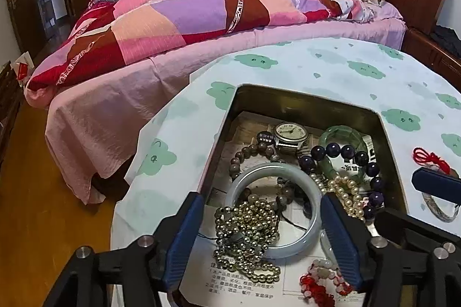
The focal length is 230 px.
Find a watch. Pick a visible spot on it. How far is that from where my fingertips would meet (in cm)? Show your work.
Where the fingertips would meet: at (260, 196), depth ≈ 13.1 cm
Watch: at (290, 134), depth ≈ 21.6 cm
Ahead = object depth − fingertip depth = 21.6 − 13.1 = 8.5 cm
Right of the fingertips ≈ 2.8 cm
Down from the fingertips ≈ -3.7 cm
Distance = √(ahead² + right² + down²) = √(8.5² + 2.8² + (-3.7)²) = 9.7 cm
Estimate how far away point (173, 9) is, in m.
0.643
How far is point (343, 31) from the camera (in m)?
0.952
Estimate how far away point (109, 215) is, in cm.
73.2
